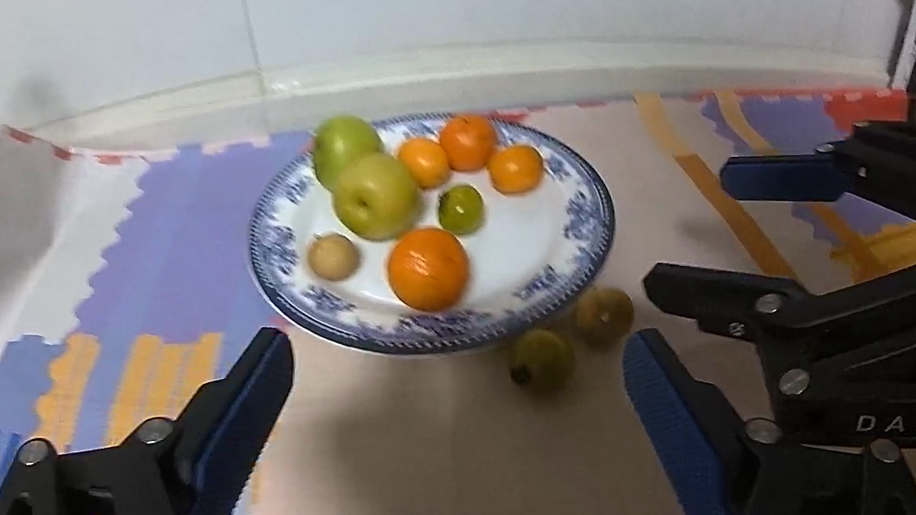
Of the two objects, the large orange seen at 426,268 and the small green fruit seen at 543,359, the one with the shorter real length is the small green fruit.
The horizontal direction the small green fruit seen at 543,359 must move in the image to reach the small tan fruit seen at 331,257 is left.
Toward the small tan fruit seen at 331,257, the large orange seen at 426,268 needs a camera-frame move of 5.2 centimeters to the left, 0.1 centimeters up and 2.6 centimeters forward.
For the small tan fruit seen at 331,257 to get to the blue-and-white plate seen at 543,243, it must be dragged across the image to the right.
the on-screen vertical direction for getting the small tan fruit seen at 331,257 to the small green fruit seen at 543,359 is down
The way the blue-and-white plate seen at 543,243 must go, vertically in the frame, to land at the small green fruit seen at 543,359 is down.
